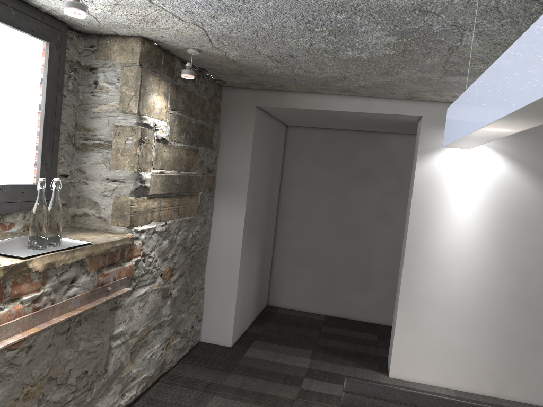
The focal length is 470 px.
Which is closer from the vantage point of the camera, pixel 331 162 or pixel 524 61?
pixel 524 61

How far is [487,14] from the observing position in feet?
5.57

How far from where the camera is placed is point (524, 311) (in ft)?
11.3

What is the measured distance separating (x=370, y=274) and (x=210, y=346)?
197 cm

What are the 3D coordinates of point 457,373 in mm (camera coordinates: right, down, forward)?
(1410, 1293, 3566)

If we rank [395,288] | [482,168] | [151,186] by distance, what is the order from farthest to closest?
[395,288]
[482,168]
[151,186]

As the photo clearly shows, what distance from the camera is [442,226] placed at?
11.6 feet

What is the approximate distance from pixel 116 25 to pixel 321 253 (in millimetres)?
3377

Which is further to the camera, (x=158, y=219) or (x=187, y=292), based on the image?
(x=187, y=292)

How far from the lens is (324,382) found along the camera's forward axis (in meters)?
3.46

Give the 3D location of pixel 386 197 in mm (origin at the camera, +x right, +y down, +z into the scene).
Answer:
(1208, -59, 4948)

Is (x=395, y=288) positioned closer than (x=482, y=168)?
No

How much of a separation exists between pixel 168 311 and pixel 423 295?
6.24 feet

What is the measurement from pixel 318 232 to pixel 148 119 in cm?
287

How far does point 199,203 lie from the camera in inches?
141

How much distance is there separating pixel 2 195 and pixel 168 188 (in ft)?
3.39

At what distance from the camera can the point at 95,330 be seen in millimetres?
2376

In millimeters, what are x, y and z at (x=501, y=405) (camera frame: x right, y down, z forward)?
(1662, 1458, 3399)

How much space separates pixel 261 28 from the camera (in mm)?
2158

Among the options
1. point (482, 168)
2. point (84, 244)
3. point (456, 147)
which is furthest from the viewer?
point (482, 168)

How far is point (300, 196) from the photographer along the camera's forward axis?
16.9 ft

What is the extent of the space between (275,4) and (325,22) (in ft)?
0.86

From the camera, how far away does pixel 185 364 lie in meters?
3.52
